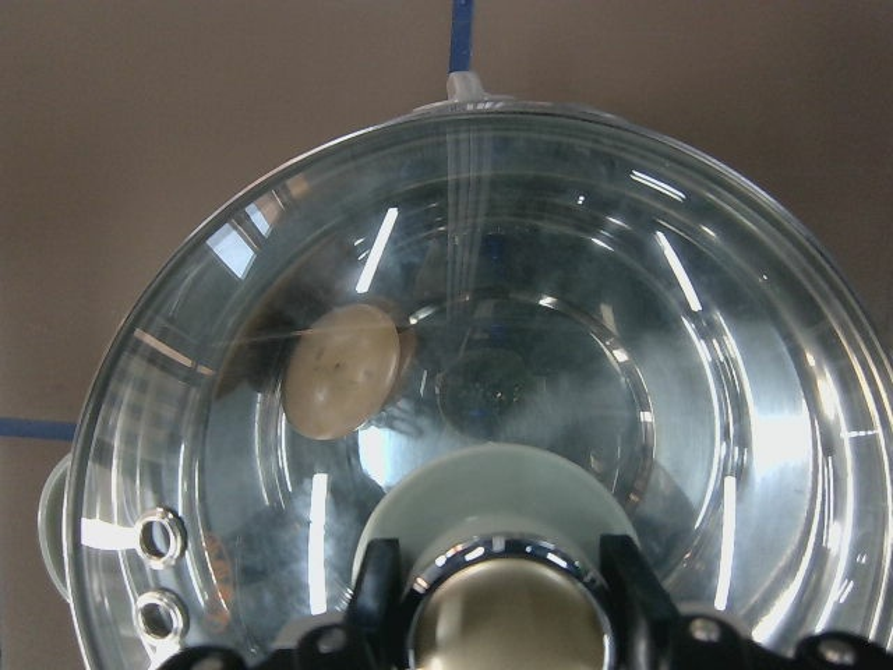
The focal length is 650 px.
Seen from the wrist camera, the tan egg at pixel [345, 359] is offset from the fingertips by 49 millimeters to the left.
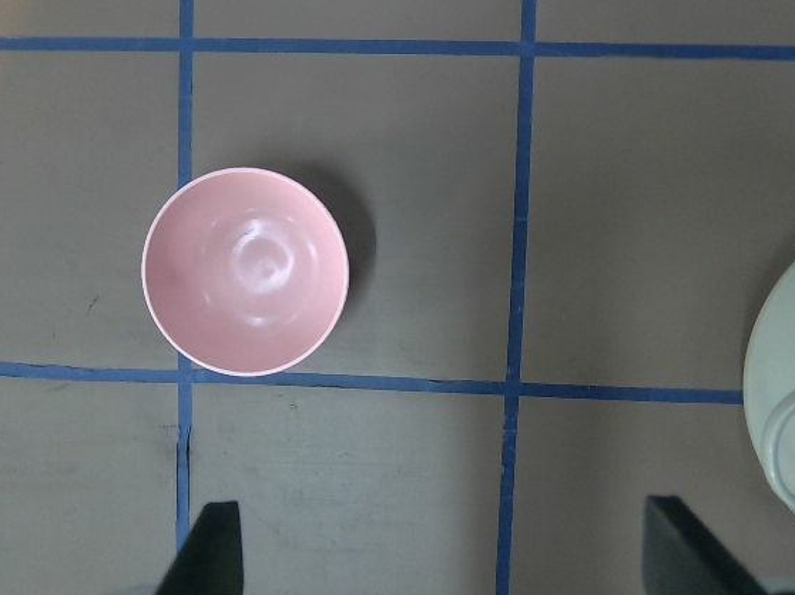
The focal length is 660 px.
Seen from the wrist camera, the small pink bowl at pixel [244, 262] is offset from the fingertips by 116 millimeters to the left.
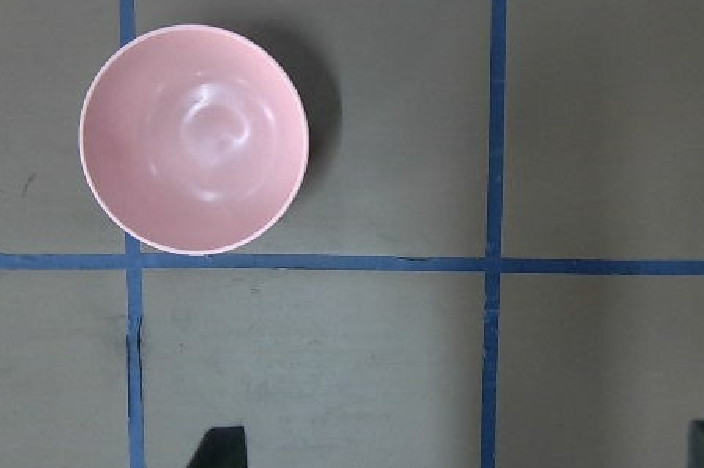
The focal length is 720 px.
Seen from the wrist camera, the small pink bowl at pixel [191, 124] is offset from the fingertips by 153 millimeters to the left.
